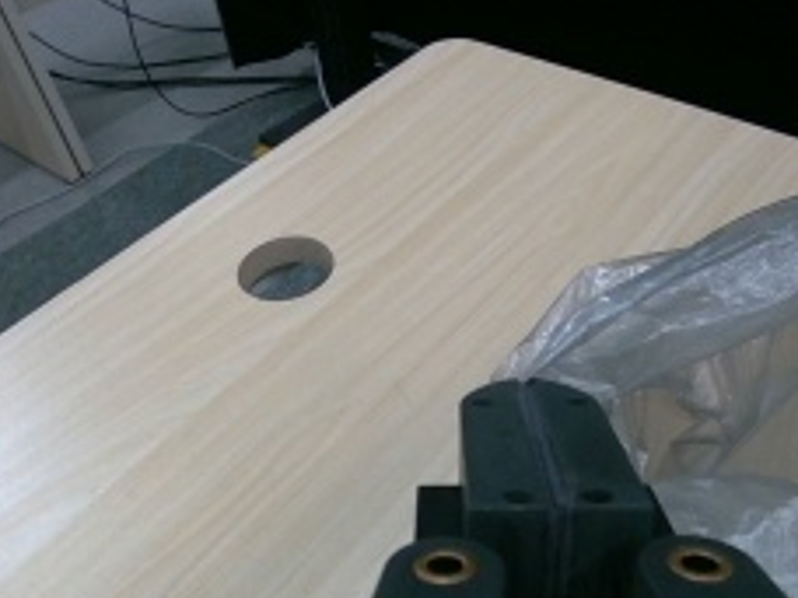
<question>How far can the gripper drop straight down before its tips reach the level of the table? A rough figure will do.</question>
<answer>About 16 cm.</answer>
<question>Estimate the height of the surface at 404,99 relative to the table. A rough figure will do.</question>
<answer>About 0 cm.</answer>
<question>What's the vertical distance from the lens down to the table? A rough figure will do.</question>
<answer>About 26 cm.</answer>
